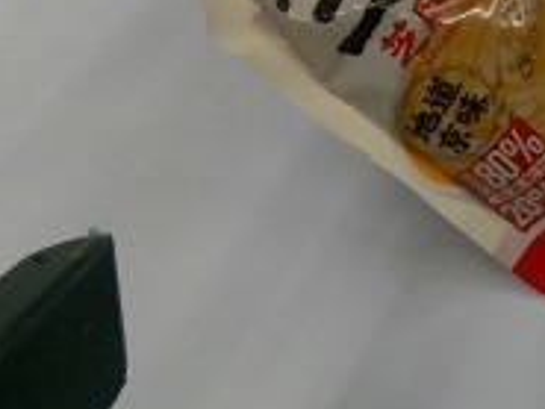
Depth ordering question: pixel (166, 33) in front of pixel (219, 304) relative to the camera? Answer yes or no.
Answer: No.
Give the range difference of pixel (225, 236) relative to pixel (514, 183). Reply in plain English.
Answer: About 2.3 inches further away.
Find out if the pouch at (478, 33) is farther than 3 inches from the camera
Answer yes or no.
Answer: Yes.
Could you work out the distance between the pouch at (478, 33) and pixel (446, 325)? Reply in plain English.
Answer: Straight line: 3.4 inches.
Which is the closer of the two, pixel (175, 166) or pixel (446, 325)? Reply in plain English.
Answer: Pixel (446, 325) is closer to the camera.
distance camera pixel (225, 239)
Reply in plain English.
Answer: It's about 8.5 inches away.
